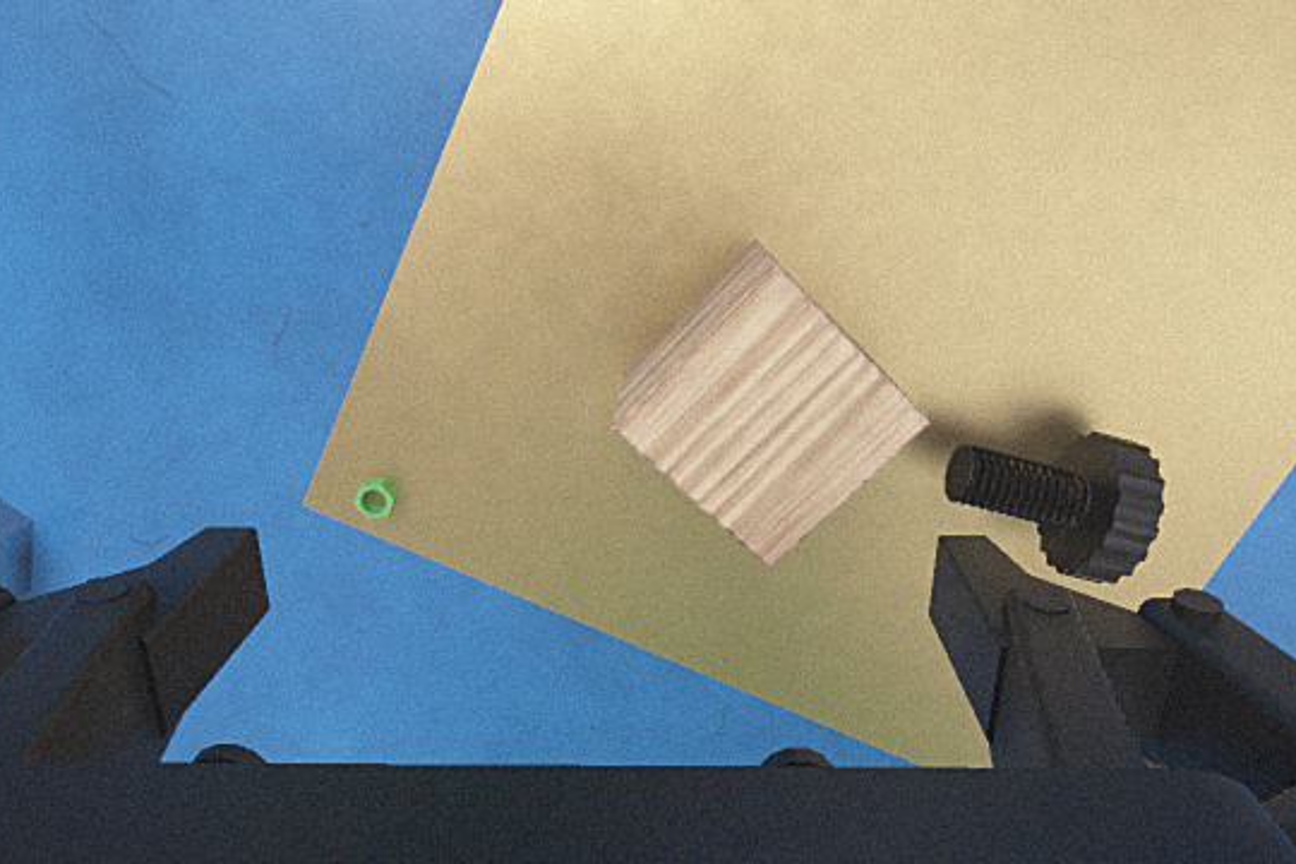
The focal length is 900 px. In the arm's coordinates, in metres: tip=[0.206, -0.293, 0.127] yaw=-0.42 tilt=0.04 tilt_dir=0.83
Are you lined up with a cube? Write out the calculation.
Cube: pixel (764, 406)
Where the gripper would land: (641, 334)
Offset right in the picture ≈ 0.028 m
Offset up in the picture ≈ -0.005 m
Picture right, in the arm's axes = (cos(yaw), sin(yaw)) = (cos(-0.42), sin(-0.42)) = (0.913, -0.408)
Picture up, in the arm's axes = (-sin(yaw), cos(yaw)) = (0.408, 0.913)
Move = offset right * picture right + offset up * picture up = 0.028 * (0.913, -0.408) + (-0.005) * (0.408, 0.913) = (0.024, -0.016) m
New position = tip + move = (0.206, -0.293) + (0.024, -0.016) = (0.230, -0.309) m
Distance to move = sqrt(0.024^2 + (-0.016)^2) = 0.029 m
Lined up (within 0.02 m)? 0.029 >= 0.02, so no
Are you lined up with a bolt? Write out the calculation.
Bolt: pixel (1076, 502)
Where the gripper would land: (641, 334)
Offset right in the picture ≈ 0.112 m
Offset up in the picture ≈ -0.037 m
Picture right, in the arm's axes = (cos(yaw), sin(yaw)) = (cos(-0.42), sin(-0.42)) = (0.913, -0.408)
Picture up, in the arm's axes = (-sin(yaw), cos(yaw)) = (0.408, 0.913)
Move = offset right * picture right + offset up * picture up = 0.112 * (0.913, -0.408) + (-0.037) * (0.408, 0.913) = (0.087, -0.079) m
New position = tip + move = (0.206, -0.293) + (0.087, -0.079) = (0.293, -0.372) m
Distance to move = sqrt(0.087^2 + (-0.079)^2) = 0.118 m
Lined up (within 0.02 m)? 0.118 >= 0.02, so no
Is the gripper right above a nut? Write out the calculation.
Nut: pixel (368, 505)
Where the gripper would land: (641, 334)
Offset right in the picture ≈ -0.076 m
Offset up in the picture ≈ -0.049 m
Picture right, in the arm's axes = (cos(yaw), sin(yaw)) = (cos(-0.42), sin(-0.42)) = (0.913, -0.408)
Picture up, in the arm's axes = (-sin(yaw), cos(yaw)) = (0.408, 0.913)
Move = offset right * picture right + offset up * picture up = -0.076 * (0.913, -0.408) + (-0.049) * (0.408, 0.913) = (-0.089, -0.014) m
New position = tip + move = (0.206, -0.293) + (-0.089, -0.014) = (0.117, -0.307) m
Distance to move = sqrt((-0.089)^2 + (-0.014)^2) = 0.090 m
Lined up (within 0.02 m)? 0.090 >= 0.02, so no
